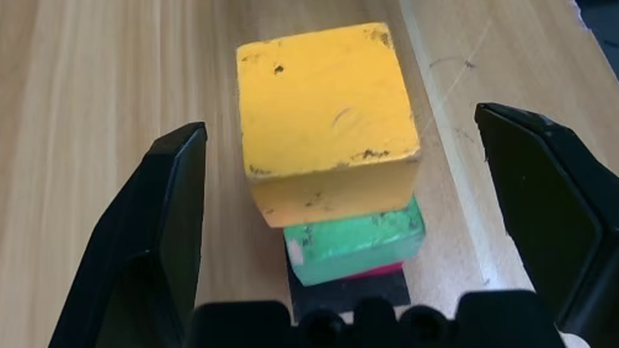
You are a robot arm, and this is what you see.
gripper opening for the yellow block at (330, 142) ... 3.9 cm
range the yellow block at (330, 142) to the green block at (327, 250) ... 4.5 cm
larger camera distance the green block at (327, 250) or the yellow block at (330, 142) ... the green block
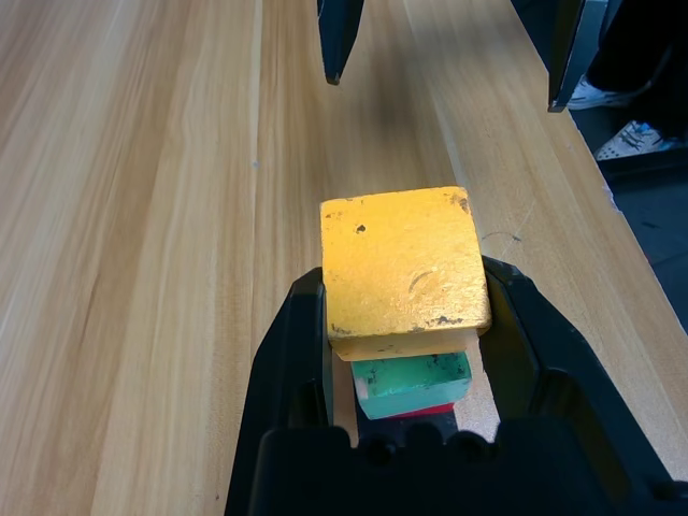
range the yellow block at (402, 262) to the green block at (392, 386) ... 5.9 cm
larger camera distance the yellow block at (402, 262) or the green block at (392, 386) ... the green block
